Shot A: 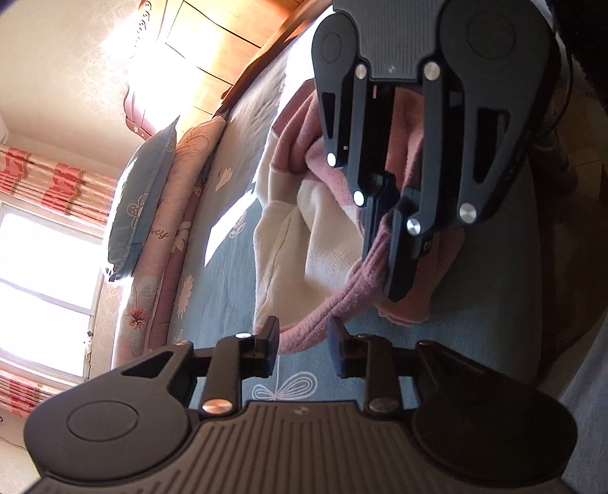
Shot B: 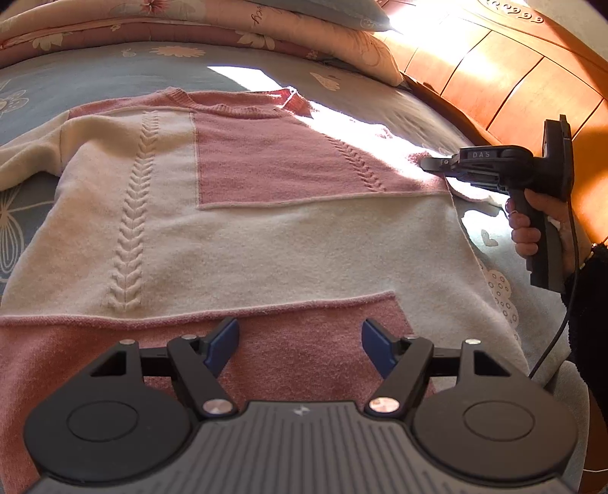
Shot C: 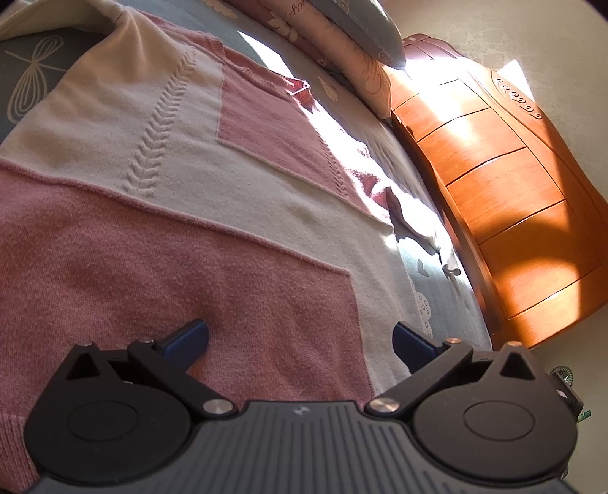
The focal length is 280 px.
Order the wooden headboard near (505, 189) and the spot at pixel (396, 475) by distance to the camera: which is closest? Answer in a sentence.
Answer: Looking at the wooden headboard near (505, 189) and the spot at pixel (396, 475), the camera sits closer to the spot at pixel (396, 475).
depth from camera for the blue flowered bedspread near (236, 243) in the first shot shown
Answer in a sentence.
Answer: The camera is separated from the blue flowered bedspread near (236, 243) in the first shot shown by 60.2 centimeters.
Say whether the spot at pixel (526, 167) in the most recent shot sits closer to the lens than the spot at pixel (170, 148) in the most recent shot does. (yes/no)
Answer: No
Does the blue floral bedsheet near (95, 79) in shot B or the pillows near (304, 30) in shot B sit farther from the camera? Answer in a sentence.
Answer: Of the blue floral bedsheet near (95, 79) in shot B and the pillows near (304, 30) in shot B, the more remote from the camera is the pillows.
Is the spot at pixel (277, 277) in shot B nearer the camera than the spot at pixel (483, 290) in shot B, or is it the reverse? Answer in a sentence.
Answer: Of the two, the spot at pixel (277, 277) in shot B and the spot at pixel (483, 290) in shot B, the one nearest the camera is the spot at pixel (277, 277) in shot B.
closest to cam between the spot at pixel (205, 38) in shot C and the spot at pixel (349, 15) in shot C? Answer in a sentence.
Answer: Comparing the spot at pixel (205, 38) in shot C with the spot at pixel (349, 15) in shot C, the nearer to the camera is the spot at pixel (205, 38) in shot C.
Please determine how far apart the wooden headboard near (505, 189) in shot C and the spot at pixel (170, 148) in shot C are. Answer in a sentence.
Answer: The vector from the wooden headboard near (505, 189) in shot C to the spot at pixel (170, 148) in shot C has a length of 100.7 centimeters.
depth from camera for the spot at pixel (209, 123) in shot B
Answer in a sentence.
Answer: Along the camera's viewing axis, the spot at pixel (209, 123) in shot B is 31.8 centimeters out.
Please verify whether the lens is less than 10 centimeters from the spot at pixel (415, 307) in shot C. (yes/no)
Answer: No
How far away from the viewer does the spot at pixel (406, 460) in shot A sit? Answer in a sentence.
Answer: Relative to the camera, the spot at pixel (406, 460) in shot A sits at a depth of 4.2 centimeters.
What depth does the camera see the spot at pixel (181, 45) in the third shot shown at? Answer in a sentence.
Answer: The spot at pixel (181, 45) in the third shot shown appears at a camera distance of 25.1 centimeters.
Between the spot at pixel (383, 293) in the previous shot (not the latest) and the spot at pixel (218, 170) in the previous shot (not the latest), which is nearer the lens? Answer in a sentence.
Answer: Of the spot at pixel (218, 170) in the previous shot (not the latest) and the spot at pixel (383, 293) in the previous shot (not the latest), the camera is closer to the spot at pixel (383, 293) in the previous shot (not the latest).
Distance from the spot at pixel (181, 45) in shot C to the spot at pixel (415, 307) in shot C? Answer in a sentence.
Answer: From the spot at pixel (415, 307) in shot C to the spot at pixel (181, 45) in shot C it is 44.9 centimeters.
